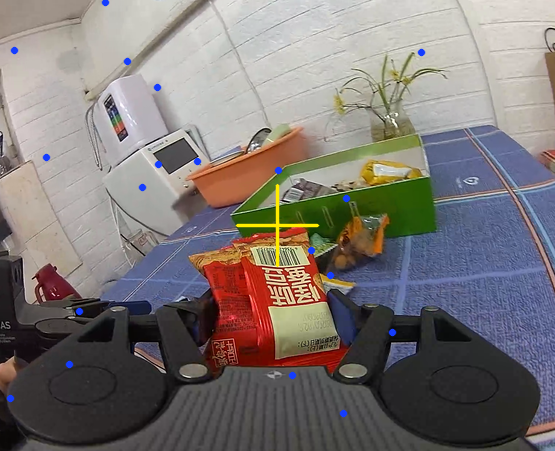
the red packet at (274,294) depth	12.3 centimeters
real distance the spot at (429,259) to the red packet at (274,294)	20.1 centimeters
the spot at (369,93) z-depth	62.7 centimeters
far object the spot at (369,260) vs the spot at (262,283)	The spot at (369,260)
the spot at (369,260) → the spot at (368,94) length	52.8 centimeters
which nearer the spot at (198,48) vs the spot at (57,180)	The spot at (198,48)
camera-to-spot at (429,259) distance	24.7 centimeters
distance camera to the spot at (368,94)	62.9 centimeters
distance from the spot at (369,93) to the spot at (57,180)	124.7 centimeters
